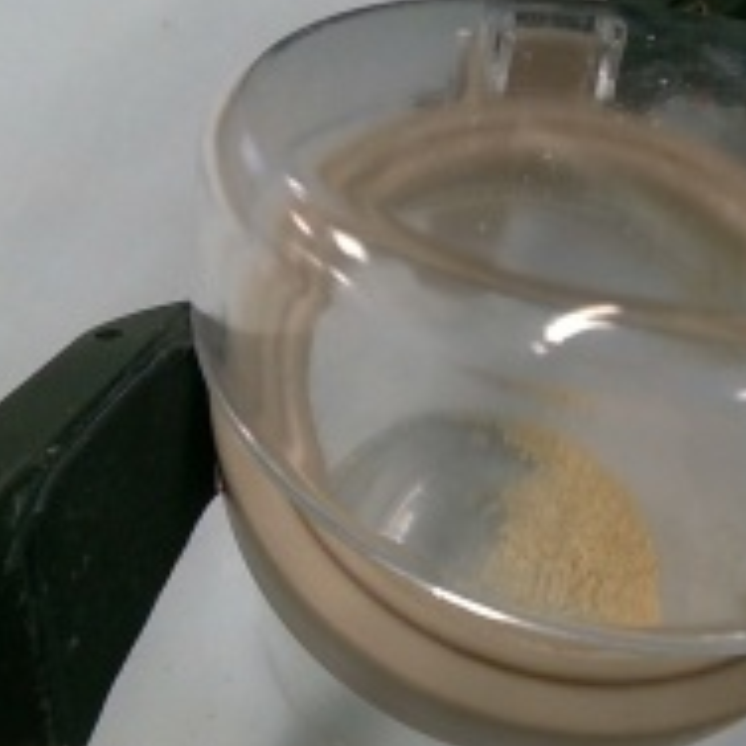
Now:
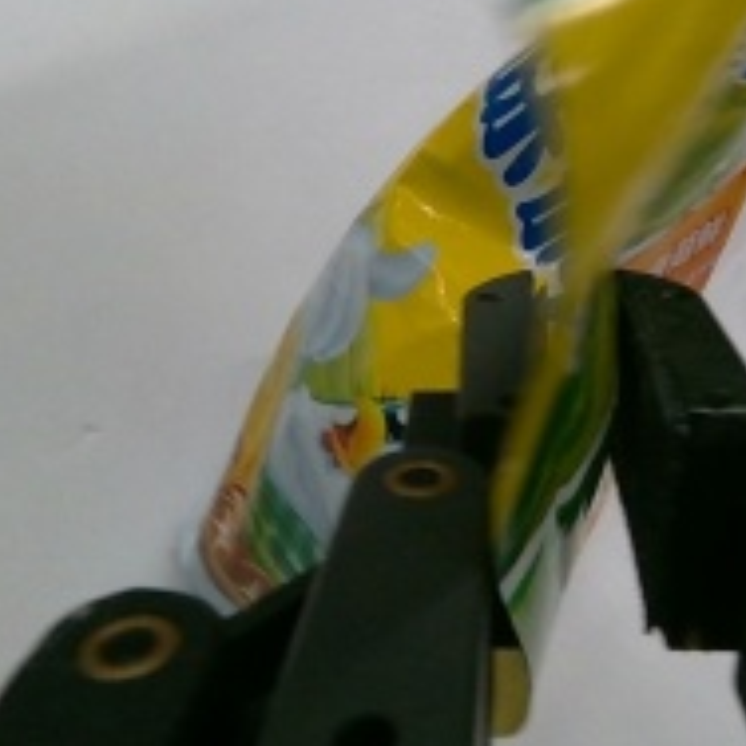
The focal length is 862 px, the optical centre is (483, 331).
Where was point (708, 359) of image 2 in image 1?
on the gripper
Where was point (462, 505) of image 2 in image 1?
on the gripper
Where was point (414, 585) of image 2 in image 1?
on the gripper
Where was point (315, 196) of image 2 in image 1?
out of view
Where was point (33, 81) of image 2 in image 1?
out of view
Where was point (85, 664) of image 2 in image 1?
on the gripper
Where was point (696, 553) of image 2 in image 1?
on the gripper
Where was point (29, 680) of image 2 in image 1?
on the gripper
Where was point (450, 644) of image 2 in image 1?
on the gripper
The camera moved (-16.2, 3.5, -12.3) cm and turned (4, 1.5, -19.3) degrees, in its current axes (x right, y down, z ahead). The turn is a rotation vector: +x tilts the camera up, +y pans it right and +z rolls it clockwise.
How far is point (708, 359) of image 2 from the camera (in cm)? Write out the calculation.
Same point in image 1: it moves with the camera, so can't triangulate
Depth by eye ≈ 8.5 cm
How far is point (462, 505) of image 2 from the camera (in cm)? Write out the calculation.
Same point in image 1: it moves with the camera, so can't triangulate
Depth by eye ≈ 7.2 cm
